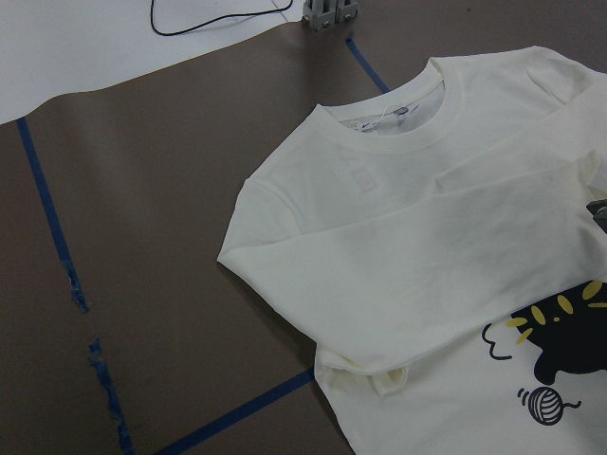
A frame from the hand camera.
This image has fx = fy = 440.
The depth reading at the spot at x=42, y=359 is thirty-eight centimetres.
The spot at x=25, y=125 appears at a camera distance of fifty centimetres.
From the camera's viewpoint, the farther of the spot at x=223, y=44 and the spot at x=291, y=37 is the spot at x=223, y=44.
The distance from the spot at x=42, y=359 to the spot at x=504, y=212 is forty-six centimetres.
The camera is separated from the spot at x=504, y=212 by forty-six centimetres.
